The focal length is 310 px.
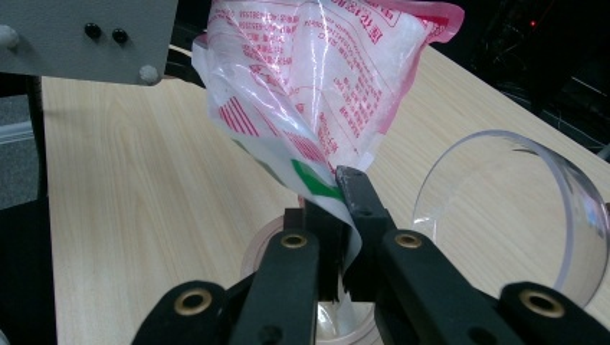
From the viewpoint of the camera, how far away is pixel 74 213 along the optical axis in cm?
26.7

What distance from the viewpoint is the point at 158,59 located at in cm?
10.3

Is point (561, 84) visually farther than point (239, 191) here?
Yes

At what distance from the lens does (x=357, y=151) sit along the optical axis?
14.2 cm

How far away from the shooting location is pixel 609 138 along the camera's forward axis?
149.0 cm

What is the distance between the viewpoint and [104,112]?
35.3 centimetres

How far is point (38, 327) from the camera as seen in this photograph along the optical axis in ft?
0.948

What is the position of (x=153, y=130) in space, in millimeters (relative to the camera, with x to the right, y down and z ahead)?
(-166, -48, 344)

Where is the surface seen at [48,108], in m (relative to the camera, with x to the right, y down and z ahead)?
(-0.287, -0.073, 0.347)

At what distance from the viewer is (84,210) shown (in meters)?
0.270

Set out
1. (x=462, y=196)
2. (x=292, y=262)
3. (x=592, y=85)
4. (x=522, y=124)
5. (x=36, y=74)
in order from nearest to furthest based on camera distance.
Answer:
(x=292, y=262)
(x=36, y=74)
(x=462, y=196)
(x=522, y=124)
(x=592, y=85)

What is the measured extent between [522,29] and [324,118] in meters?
2.002

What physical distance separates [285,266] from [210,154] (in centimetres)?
28.5

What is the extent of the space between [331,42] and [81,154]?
0.294 meters

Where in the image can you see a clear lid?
(520, 209)

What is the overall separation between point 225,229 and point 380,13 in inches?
8.13

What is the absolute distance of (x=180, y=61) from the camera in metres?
0.157

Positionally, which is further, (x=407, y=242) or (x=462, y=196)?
(x=462, y=196)
